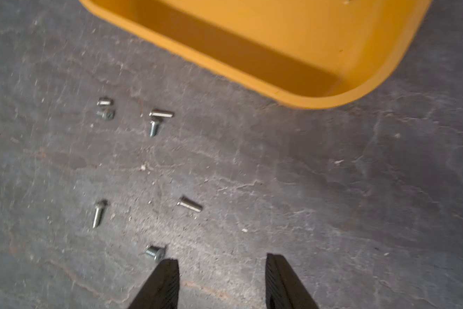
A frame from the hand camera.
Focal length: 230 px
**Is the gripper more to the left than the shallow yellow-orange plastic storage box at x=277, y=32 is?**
yes

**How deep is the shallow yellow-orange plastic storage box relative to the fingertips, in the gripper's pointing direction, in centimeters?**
16.6

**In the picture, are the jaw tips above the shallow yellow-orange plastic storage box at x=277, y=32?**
no

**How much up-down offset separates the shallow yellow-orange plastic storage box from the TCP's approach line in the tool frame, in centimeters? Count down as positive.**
-7.7

